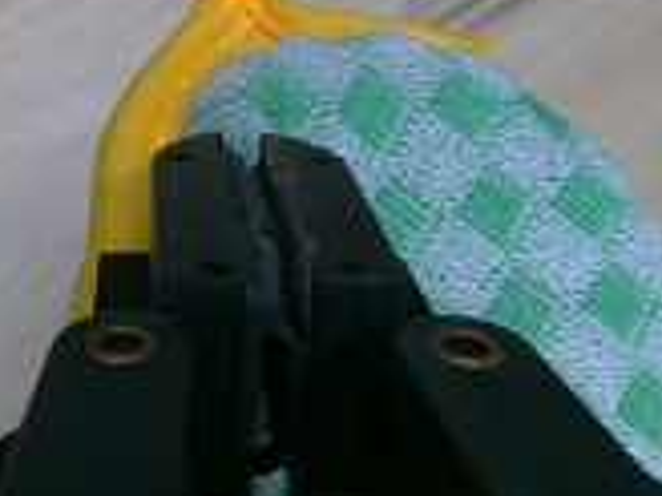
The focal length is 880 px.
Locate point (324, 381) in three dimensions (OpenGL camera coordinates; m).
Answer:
(-0.001, -0.012, -0.084)

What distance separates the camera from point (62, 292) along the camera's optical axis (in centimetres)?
21.4

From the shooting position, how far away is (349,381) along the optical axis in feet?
0.277

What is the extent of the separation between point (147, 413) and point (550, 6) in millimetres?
239

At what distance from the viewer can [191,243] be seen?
0.086 m

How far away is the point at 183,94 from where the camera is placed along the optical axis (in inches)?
5.56

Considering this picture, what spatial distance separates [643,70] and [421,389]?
0.225 m

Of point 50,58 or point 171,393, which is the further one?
point 50,58

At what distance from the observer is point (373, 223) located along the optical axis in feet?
0.307

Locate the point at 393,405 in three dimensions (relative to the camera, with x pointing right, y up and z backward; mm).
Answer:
(5, -13, -78)

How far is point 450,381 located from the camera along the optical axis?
73 mm

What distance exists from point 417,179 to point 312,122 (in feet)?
0.060

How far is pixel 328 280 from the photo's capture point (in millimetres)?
82

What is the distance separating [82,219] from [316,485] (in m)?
0.151

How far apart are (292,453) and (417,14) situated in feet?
0.651

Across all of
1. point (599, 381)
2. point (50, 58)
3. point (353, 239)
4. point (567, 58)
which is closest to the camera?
point (353, 239)

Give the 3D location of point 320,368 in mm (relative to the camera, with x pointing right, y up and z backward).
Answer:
(-1, -11, -84)

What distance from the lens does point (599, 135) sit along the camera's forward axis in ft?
0.857

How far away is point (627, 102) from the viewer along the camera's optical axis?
266 millimetres

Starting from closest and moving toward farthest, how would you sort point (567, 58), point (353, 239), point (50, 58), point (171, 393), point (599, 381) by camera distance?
point (171, 393) < point (353, 239) < point (599, 381) < point (50, 58) < point (567, 58)

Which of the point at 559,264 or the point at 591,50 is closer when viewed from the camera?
the point at 559,264

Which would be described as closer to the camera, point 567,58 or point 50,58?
point 50,58

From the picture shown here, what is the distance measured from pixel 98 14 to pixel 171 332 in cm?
19.0
